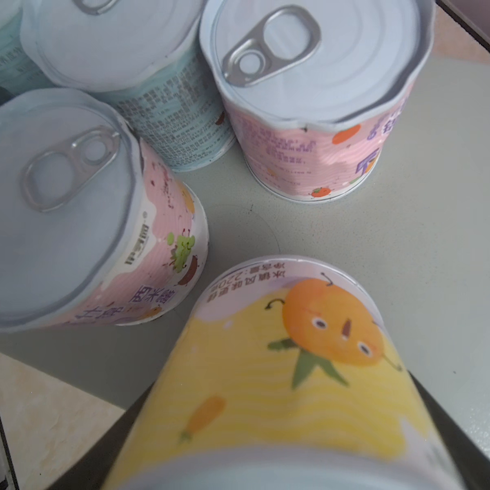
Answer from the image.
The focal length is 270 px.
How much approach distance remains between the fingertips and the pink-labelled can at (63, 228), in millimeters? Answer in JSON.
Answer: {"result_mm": 12}
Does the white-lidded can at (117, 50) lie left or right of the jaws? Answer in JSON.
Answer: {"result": "left"}
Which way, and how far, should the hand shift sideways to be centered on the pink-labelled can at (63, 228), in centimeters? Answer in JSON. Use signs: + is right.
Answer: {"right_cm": -6.2}
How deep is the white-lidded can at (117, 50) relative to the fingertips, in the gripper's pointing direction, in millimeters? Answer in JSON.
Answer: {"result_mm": 50}
